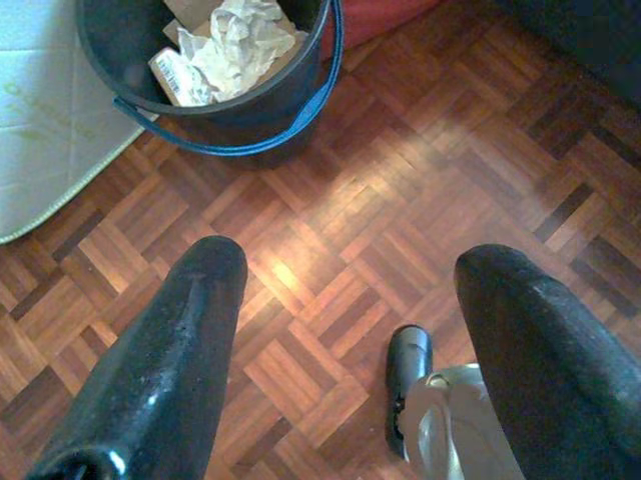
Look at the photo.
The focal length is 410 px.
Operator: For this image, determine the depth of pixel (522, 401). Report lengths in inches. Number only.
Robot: 2.9
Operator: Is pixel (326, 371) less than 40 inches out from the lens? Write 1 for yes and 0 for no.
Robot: 1
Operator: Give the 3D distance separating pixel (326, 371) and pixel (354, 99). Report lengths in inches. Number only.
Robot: 18.2
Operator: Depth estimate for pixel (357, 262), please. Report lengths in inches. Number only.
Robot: 26.2
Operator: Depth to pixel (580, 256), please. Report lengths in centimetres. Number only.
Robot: 63.6
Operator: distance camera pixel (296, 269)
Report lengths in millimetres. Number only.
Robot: 671
